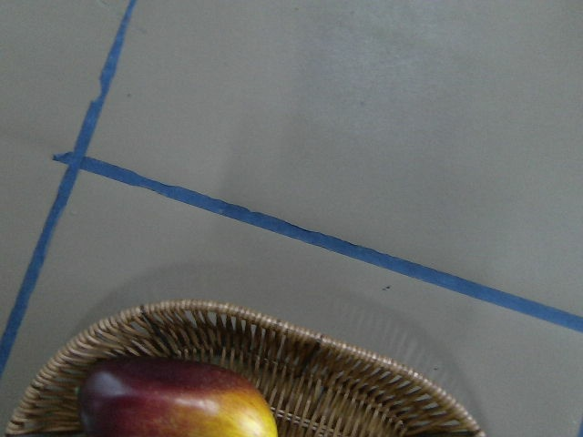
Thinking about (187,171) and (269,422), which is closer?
(269,422)

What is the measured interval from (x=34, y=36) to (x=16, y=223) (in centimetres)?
14.1

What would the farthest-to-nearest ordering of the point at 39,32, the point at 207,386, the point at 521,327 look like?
1. the point at 39,32
2. the point at 521,327
3. the point at 207,386

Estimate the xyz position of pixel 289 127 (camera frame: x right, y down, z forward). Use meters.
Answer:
(-0.002, -0.064, 0.304)

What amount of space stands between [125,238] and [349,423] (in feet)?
0.661

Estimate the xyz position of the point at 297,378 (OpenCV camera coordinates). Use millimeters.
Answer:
(3, 107, 280)

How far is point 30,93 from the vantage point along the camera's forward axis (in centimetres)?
31.2

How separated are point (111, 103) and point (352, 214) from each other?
0.194 metres

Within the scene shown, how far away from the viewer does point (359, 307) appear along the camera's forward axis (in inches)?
11.58

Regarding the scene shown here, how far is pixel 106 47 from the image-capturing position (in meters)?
0.312

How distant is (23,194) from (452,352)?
327 mm

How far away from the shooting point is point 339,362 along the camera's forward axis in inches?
10.19

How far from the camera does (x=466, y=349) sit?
291 millimetres

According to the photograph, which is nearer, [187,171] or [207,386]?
[207,386]

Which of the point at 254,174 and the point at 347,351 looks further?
the point at 254,174

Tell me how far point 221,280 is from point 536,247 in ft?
0.728

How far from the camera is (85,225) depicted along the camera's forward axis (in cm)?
30.4

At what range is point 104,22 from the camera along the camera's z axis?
314 mm

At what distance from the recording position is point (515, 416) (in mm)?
287

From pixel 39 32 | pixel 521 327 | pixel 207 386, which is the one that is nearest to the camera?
pixel 207 386

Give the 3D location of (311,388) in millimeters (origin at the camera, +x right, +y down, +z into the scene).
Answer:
(12, 114, 281)

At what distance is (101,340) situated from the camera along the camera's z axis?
10.17 inches

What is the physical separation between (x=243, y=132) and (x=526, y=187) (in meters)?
0.204
